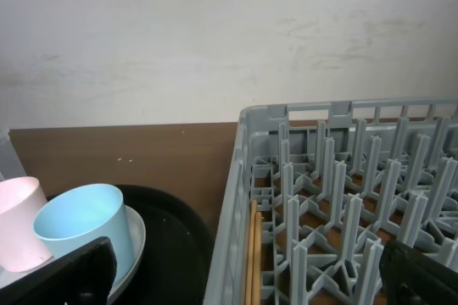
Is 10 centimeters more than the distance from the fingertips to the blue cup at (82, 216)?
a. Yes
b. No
b
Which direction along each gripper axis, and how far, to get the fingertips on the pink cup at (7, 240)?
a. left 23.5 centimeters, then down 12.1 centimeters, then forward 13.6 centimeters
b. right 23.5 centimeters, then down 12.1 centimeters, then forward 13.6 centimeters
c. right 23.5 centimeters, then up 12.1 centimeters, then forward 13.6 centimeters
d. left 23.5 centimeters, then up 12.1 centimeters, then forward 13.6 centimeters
a
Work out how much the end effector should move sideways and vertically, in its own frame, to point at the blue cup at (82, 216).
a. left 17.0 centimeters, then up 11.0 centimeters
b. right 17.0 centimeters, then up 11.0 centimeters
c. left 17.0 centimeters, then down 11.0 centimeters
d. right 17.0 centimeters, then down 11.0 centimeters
c
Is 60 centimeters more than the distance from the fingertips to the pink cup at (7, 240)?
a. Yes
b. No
a
